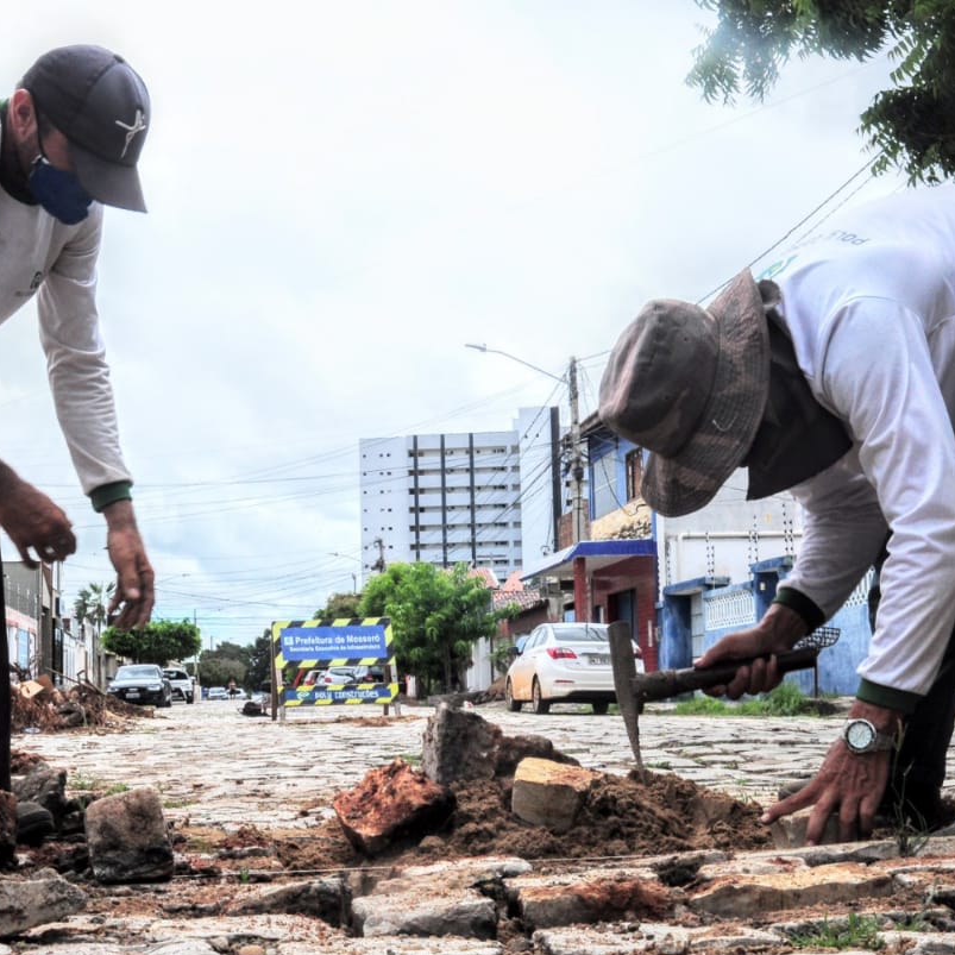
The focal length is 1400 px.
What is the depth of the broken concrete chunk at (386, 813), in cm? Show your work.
Edges: (347, 839), (446, 788)
Real size ≈ 32.8 cm
Size in pixels = √((446 − 347)² + (839 − 788)²) = 111 px
Distance = focal length × real size ÷ size in pixels = 1400 × 32.8 ÷ 111 = 413.7 cm
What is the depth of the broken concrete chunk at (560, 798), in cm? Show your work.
Edges: (511, 783), (583, 802)
Real size ≈ 21.6 cm
Size in pixels = √((583 − 511)² + (802 − 783)²) = 74 px
Distance = focal length × real size ÷ size in pixels = 1400 × 21.6 ÷ 74 = 408.6 cm
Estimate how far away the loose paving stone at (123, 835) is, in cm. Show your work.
Edges: (135, 788), (135, 882)
Real size ≈ 24.3 cm
Size in pixels = 882 − 788 = 94 px
Distance = focal length × real size ÷ size in pixels = 1400 × 24.3 ÷ 94 = 361.9 cm
